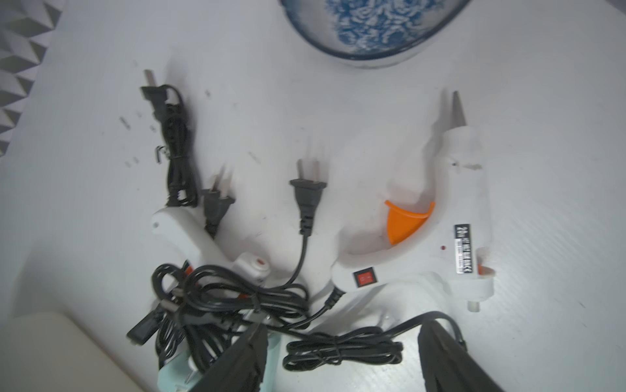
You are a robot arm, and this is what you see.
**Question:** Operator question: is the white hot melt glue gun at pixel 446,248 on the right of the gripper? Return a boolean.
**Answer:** true

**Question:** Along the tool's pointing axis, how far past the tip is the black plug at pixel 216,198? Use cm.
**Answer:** 11.2

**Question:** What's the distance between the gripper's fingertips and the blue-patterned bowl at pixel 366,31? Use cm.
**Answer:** 18.3

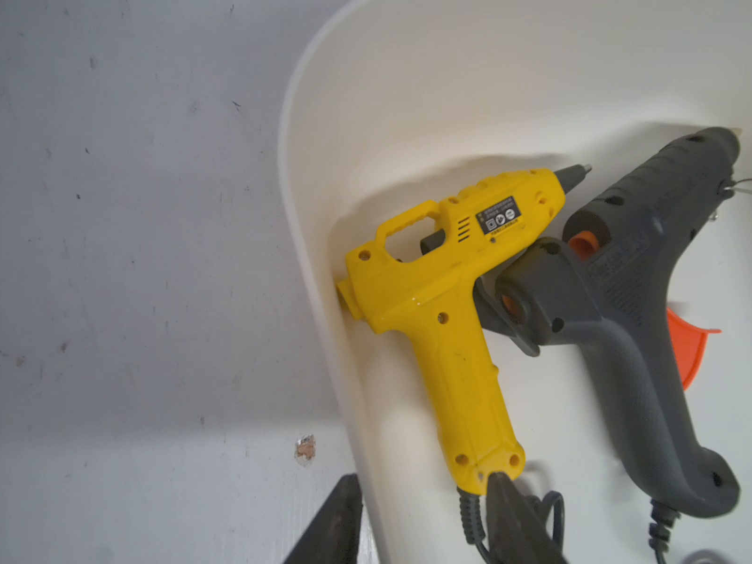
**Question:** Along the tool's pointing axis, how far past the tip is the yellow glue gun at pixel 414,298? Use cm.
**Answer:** 5.2

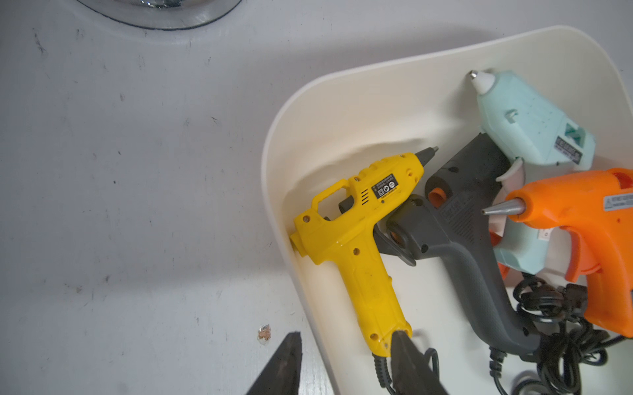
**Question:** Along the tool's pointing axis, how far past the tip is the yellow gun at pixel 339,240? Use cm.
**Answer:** 5.7

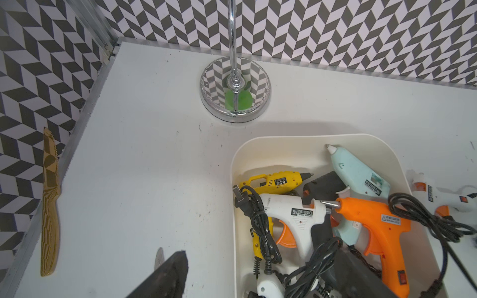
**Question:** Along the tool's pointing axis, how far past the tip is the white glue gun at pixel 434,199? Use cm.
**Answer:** 16.8

